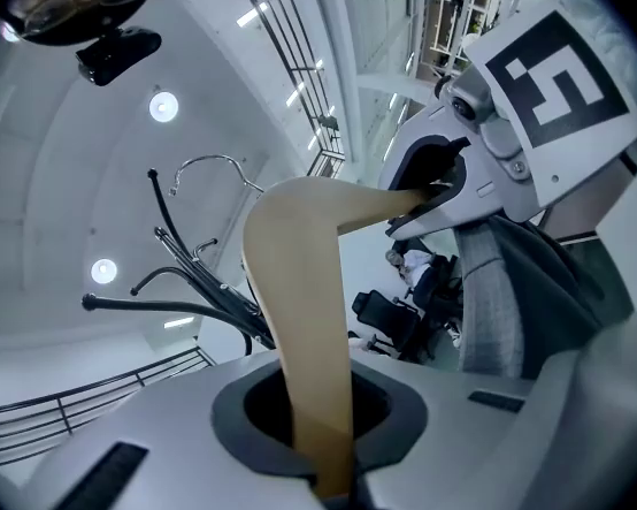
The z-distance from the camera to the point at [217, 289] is 0.271 metres.
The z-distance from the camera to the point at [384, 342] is 2.036 metres.
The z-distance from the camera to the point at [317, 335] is 0.074 metres.
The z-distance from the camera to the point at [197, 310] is 0.218 metres.
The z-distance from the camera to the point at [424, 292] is 1.824 metres.
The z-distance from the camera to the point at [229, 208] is 5.179 metres.
